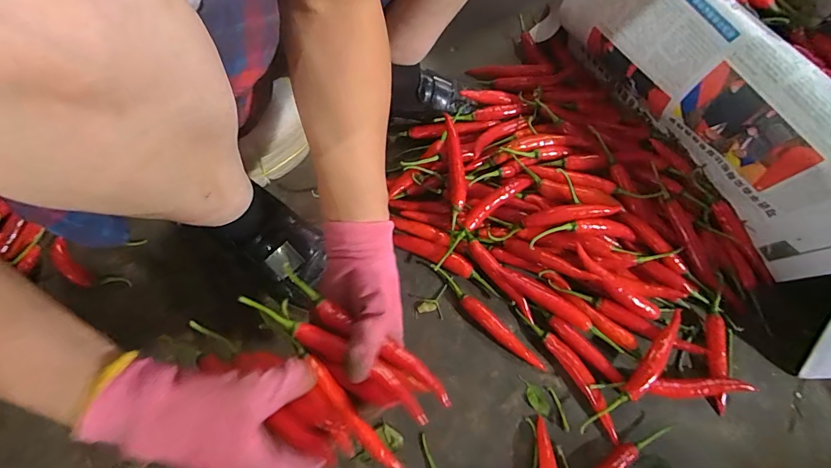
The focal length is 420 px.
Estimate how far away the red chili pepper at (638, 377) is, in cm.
46.2
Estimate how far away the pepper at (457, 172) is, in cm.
52.8
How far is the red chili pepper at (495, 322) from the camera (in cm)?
49.7
